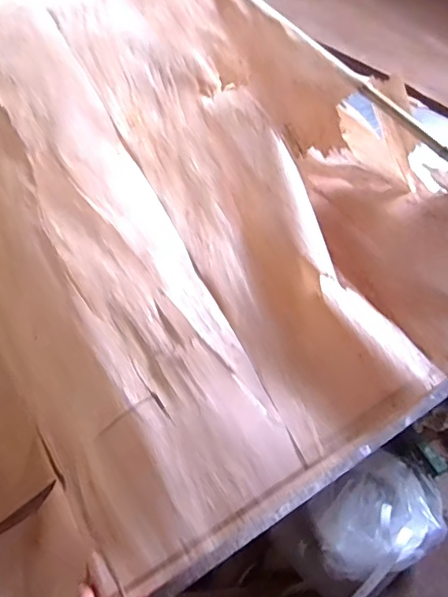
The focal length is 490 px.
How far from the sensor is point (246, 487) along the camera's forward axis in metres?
0.535

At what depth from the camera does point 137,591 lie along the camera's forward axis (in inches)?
20.62

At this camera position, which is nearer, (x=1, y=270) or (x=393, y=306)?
(x=393, y=306)

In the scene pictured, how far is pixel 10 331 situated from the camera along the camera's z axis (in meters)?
0.717

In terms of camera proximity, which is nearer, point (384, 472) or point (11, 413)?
point (11, 413)

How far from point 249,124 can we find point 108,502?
577 mm

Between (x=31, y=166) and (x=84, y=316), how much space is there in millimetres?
317

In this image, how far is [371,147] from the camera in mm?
731

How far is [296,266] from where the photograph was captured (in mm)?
628

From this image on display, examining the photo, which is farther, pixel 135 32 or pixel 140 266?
pixel 135 32

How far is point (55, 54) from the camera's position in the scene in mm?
939

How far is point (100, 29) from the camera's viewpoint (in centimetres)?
93.4

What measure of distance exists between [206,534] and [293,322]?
10.12 inches

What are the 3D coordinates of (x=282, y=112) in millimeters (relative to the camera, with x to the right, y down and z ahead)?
(90, -285, 746)

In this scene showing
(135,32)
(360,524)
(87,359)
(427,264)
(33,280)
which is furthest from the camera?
(135,32)

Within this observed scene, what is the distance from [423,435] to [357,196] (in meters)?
0.489

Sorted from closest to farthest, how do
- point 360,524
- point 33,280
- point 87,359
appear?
point 87,359, point 33,280, point 360,524

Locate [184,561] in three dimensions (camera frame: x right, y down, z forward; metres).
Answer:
(-0.042, 0.274, 0.516)

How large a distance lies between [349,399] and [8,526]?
48.6 cm

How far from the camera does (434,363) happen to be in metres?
0.526

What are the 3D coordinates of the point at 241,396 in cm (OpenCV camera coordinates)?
(2.1, 11.4, 57.5)

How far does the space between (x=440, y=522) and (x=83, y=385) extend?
1.975ft

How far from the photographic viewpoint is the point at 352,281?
2.039ft
